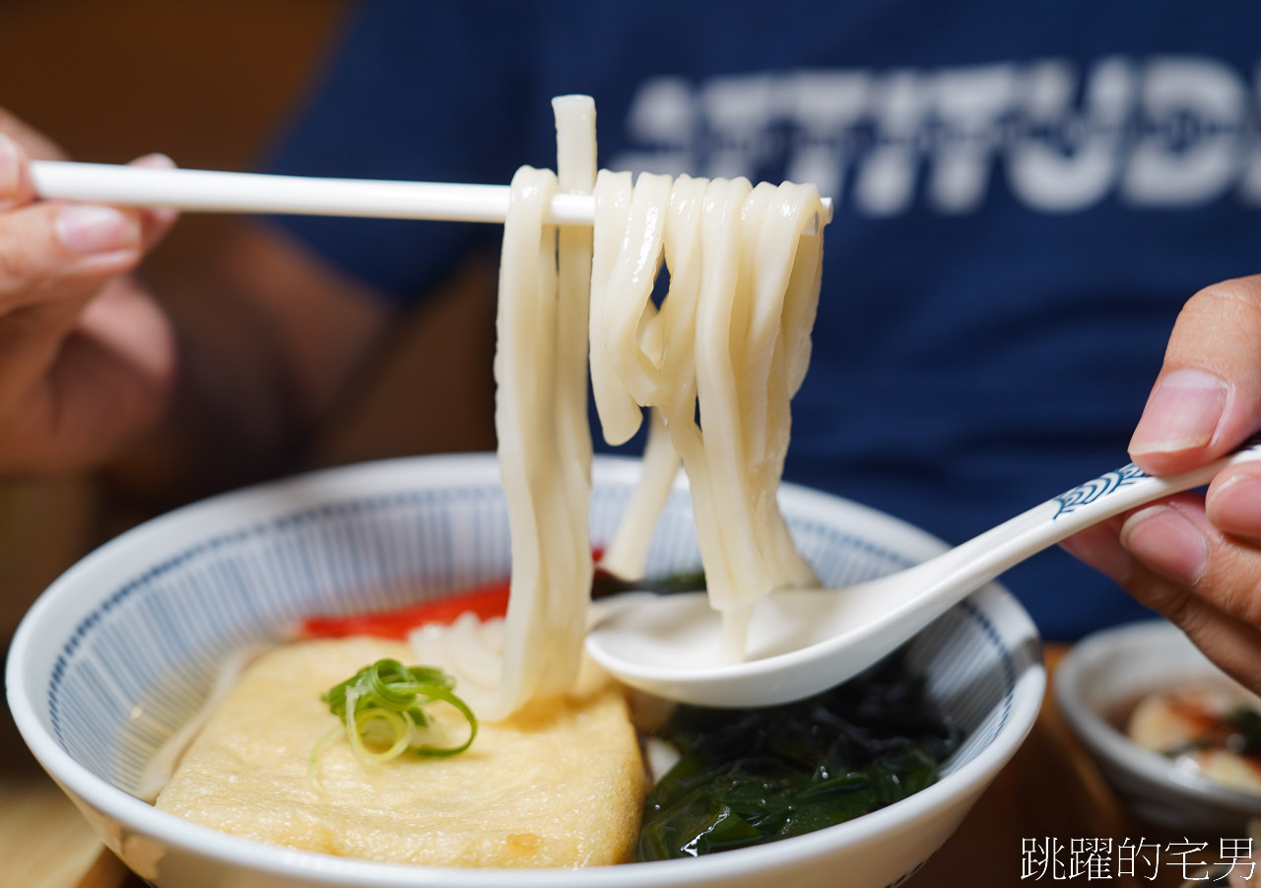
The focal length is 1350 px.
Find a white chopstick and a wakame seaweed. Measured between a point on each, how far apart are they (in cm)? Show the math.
White chopstick: at (296, 192), depth ~ 25.2 cm
Wakame seaweed: at (793, 763), depth ~ 26.9 cm
Difference across the image ~ 14.6 cm
Depth difference = 26.9 - 25.2 = 1.7 cm
Total distance = sqrt(difference across the image**2 + depth difference**2) = sqrt(14.6**2 + 1.7**2) = 14.7 cm
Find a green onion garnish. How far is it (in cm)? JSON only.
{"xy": [390, 712], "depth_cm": 25.7}
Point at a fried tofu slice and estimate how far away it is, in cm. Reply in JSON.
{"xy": [409, 797], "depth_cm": 24.5}
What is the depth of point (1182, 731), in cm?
29.8
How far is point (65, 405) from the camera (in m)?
0.343
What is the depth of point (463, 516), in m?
0.349
